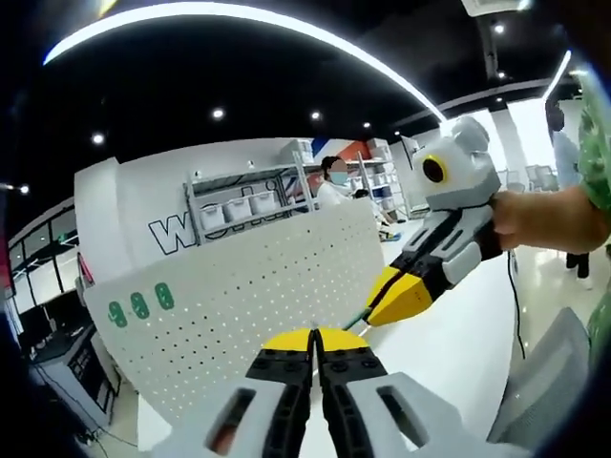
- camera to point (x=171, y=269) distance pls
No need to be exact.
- Approximately 26 centimeters.
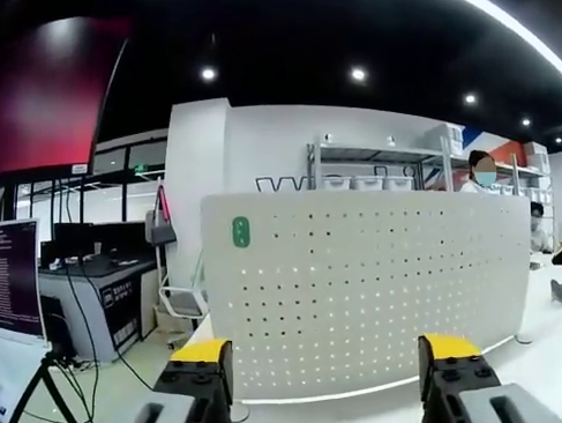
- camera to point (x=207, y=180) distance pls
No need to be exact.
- Approximately 255 centimeters.
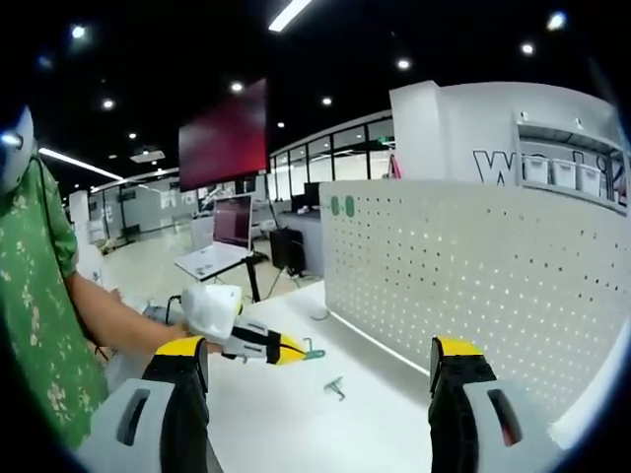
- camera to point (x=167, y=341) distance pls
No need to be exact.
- Approximately 21 centimeters.
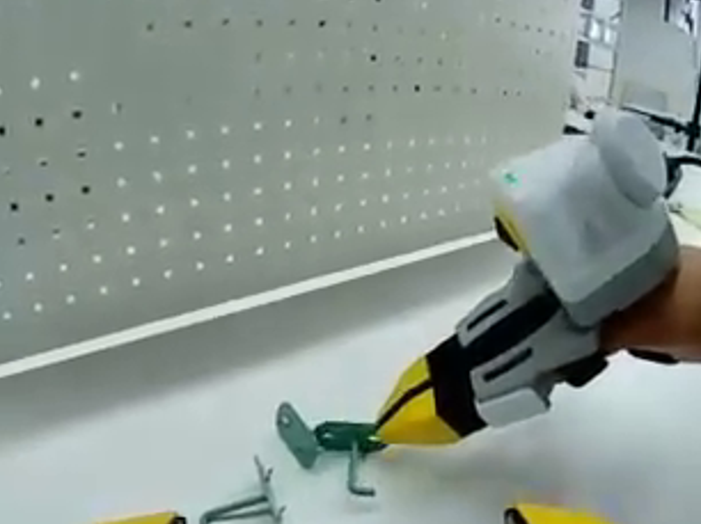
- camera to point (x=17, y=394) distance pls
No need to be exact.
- Approximately 28 centimeters.
